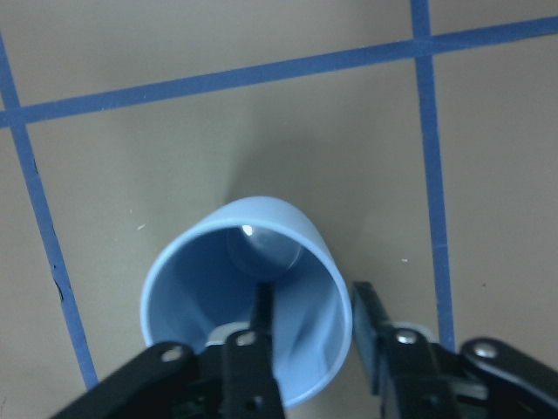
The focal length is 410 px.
Seen from the camera, the spot at column 507, row 332 lies at a depth of 10.2 inches.
Along the camera's viewing axis, the spot at column 241, row 283 is 9.1 inches out.
The camera is separated from the spot at column 517, row 282 by 9.9 inches.
The distance from the camera to the spot at column 378, row 268 is 9.9 inches.
The depth of the spot at column 211, row 97 is 9.1 inches.
